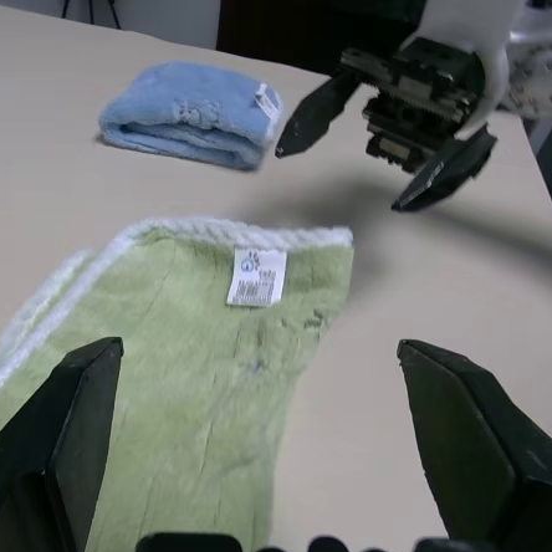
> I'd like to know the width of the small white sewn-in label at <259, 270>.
Around 2.6 cm.
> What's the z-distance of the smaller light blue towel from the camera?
Around 43.7 cm.
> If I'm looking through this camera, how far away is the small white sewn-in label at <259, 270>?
Around 24.2 cm.
